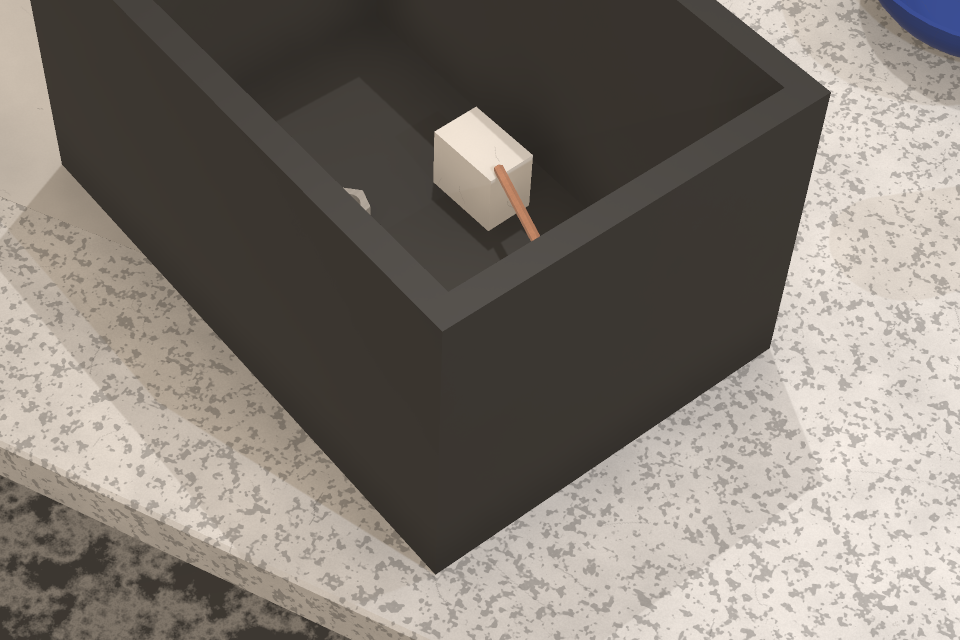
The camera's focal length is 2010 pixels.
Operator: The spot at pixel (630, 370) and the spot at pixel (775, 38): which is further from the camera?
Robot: The spot at pixel (775, 38)
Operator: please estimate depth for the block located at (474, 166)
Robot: About 37.6 inches
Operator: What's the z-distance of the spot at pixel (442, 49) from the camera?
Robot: About 40.5 inches
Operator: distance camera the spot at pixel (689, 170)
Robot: About 30.7 inches
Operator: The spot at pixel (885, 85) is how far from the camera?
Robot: About 41.5 inches
